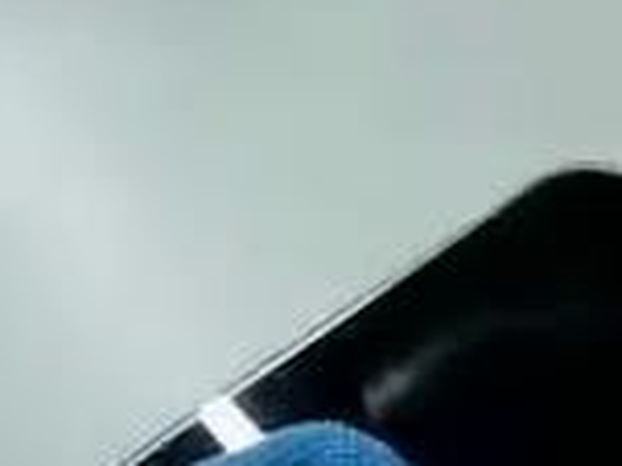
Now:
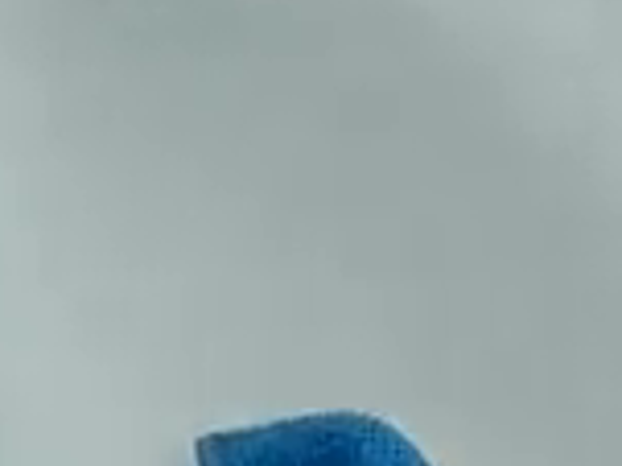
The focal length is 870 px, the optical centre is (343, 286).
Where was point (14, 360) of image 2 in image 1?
[318, 169]
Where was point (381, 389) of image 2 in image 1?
[565, 111]
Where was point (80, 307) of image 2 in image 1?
[348, 133]
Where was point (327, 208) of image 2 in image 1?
[485, 42]
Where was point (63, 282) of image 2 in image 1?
[330, 126]
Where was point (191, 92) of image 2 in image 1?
[359, 17]
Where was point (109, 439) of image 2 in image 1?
[403, 182]
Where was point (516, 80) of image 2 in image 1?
out of view
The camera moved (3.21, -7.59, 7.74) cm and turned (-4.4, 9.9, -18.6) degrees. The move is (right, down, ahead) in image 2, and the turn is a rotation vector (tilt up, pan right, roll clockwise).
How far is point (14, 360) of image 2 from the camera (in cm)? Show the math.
In image 1: (318, 169)
Lens distortion: too large to triangulate
Depth ≈ 16.8 cm
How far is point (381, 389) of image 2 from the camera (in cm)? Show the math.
In image 1: (565, 111)
Lens distortion: too large to triangulate
Depth ≈ 17.9 cm
